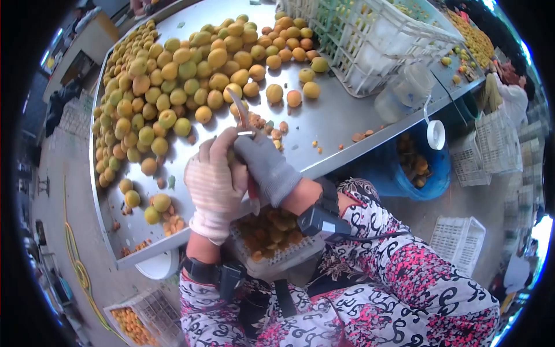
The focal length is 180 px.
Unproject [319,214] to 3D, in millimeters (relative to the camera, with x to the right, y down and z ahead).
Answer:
(38, 47, 201)

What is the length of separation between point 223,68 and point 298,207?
1.197 ft

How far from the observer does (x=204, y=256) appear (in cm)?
21.7

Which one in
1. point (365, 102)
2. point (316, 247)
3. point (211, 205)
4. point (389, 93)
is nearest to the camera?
point (211, 205)

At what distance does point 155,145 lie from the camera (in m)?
0.326

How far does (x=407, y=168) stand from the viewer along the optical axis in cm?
57.2

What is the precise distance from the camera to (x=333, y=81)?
1.368 ft

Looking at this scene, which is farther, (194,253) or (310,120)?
(310,120)

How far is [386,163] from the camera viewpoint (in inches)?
18.91

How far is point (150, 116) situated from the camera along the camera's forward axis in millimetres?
317

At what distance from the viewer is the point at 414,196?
1.405 feet

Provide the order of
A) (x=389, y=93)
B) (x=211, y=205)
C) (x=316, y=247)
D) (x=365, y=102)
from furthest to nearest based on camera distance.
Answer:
(x=316, y=247) → (x=365, y=102) → (x=389, y=93) → (x=211, y=205)

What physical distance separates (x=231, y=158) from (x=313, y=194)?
0.389ft

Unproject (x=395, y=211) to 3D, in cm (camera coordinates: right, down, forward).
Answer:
(58.1, 19.9, 80.1)

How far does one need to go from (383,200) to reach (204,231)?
844 millimetres

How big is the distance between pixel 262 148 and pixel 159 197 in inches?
10.92

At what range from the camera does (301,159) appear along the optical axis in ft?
1.244

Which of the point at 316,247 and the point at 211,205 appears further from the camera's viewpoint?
the point at 316,247

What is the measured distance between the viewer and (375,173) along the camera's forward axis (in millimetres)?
552

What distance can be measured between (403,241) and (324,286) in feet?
0.727

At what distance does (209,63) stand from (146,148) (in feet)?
0.838

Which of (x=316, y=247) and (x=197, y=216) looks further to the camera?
(x=316, y=247)

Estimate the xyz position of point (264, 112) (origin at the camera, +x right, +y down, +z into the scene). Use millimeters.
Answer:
(-59, -163, 444)
